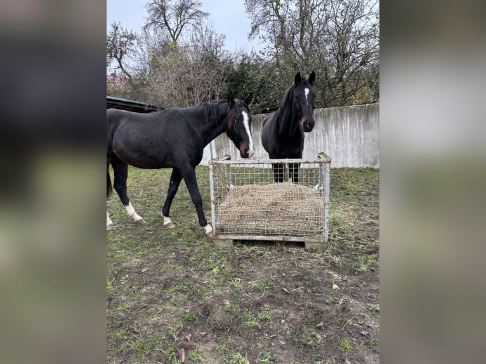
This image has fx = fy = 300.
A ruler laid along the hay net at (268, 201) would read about 1.20 m.
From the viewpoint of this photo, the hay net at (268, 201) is 3.37 m away.
